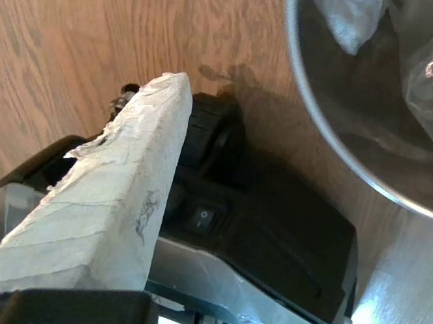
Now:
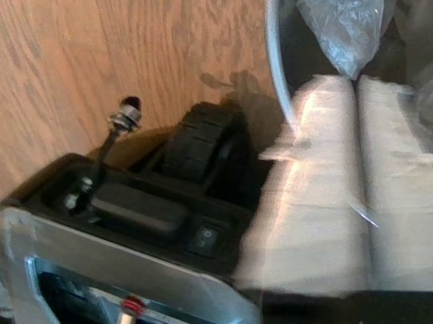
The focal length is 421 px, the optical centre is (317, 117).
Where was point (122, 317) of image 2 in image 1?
hidden
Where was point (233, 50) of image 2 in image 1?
[232, 43]
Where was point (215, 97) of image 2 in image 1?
[212, 88]
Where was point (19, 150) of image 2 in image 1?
[11, 138]
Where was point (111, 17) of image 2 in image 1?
[115, 8]
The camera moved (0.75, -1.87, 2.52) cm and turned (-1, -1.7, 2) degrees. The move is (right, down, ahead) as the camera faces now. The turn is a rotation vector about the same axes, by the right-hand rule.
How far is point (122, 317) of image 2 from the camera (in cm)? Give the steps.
Same point in image 1: hidden, so can't triangulate
Depth by eye ≈ 48.7 cm
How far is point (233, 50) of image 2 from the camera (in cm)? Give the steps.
Same point in image 1: (232, 43)
Lens distortion: small
Corrected for the turn = (232, 43) rotated by (1, 1.7, -2) degrees = (242, 39)
Shift in y = 39 − 50 = -11 px
Pixels from centre = 39 − 117 = -78 px
Depth = (focal length × move down − pixels from centre × move ahead) / shift = (421 × (-1.87) − (-78) × 2.52) / (-11) = (-787.27 − (-196.56)) / (-11) = -590.71 / (-11) = 53.7 cm
